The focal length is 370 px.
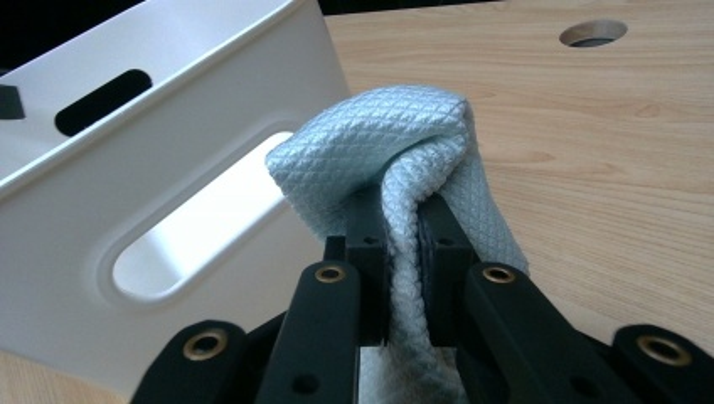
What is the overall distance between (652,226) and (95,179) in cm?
24.2

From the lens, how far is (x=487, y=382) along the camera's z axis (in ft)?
0.206

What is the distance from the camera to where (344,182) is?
96mm

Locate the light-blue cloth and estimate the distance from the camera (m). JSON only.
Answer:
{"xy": [396, 152], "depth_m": 0.095}

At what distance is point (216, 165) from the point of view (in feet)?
0.476

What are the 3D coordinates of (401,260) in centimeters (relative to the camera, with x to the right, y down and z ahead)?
(1.1, 1.4, 8.6)

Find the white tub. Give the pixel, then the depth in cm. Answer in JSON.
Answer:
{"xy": [169, 152], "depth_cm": 13.8}

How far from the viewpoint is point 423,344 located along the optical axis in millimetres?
80

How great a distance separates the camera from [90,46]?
285 millimetres

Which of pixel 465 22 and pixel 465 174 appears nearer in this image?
pixel 465 174

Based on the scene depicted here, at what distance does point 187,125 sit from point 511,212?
178 millimetres

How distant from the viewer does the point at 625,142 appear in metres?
0.224

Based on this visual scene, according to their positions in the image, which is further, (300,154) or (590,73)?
(590,73)

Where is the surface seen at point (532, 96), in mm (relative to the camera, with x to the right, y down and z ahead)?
(138, -82, 286)

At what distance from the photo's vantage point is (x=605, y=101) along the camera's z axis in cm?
25.5

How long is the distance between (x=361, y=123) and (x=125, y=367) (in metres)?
0.152

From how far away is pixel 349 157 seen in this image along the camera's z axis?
9.2 centimetres

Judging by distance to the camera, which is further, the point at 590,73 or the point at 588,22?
the point at 588,22

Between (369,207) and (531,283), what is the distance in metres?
0.040
